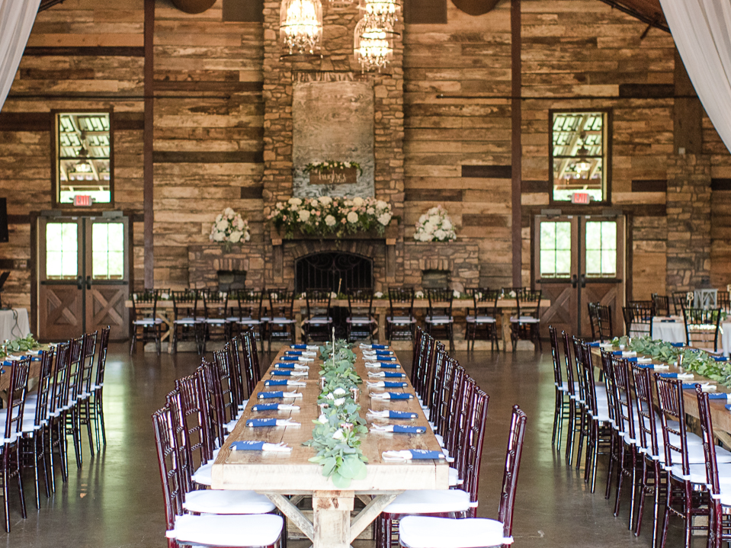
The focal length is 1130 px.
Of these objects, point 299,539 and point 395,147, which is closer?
point 299,539

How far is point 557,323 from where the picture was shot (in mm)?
18304

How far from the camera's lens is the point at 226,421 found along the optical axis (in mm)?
7534

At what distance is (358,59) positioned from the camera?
1494cm

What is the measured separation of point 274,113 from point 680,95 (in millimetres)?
6480

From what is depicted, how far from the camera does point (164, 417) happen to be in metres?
4.46

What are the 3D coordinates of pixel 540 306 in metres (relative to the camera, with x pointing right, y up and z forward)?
(2.79, -0.52, 18.09)

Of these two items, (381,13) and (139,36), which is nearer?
(381,13)

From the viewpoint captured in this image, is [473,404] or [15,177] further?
[15,177]

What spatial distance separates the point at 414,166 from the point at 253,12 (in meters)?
3.55

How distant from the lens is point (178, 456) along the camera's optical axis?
477 cm

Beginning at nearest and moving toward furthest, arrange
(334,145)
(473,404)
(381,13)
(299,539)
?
1. (473,404)
2. (299,539)
3. (381,13)
4. (334,145)

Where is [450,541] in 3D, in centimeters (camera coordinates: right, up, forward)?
(32, -100, 421)

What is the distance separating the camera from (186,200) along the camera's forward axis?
17.9 metres

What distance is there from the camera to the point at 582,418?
816cm

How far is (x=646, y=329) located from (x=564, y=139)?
5512 millimetres

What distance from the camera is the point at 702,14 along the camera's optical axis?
356 inches

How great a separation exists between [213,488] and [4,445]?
6.71ft

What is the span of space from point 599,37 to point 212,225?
22.7 feet

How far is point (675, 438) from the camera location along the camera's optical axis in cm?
636

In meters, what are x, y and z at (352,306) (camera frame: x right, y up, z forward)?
(-0.19, -0.45, 15.95)

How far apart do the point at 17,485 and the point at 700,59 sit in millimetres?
6112

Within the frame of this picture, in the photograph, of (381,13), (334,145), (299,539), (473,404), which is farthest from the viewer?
(334,145)
